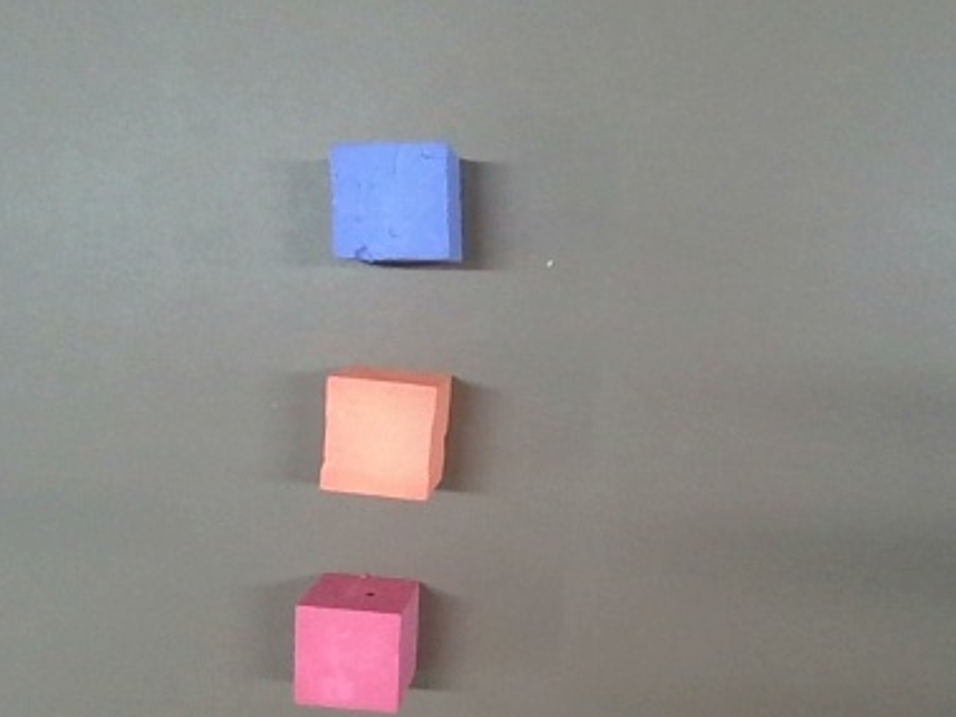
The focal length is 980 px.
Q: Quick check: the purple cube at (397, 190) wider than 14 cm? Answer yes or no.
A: No.
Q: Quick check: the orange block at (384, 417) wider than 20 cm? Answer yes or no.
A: No.
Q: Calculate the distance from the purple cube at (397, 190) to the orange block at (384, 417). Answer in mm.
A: Close to 118 mm.
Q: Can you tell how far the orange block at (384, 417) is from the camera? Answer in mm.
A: I'd say 521 mm.
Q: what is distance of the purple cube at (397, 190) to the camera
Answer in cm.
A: The depth is 50.4 cm.
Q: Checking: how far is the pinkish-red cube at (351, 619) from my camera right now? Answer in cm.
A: 54.3 cm.
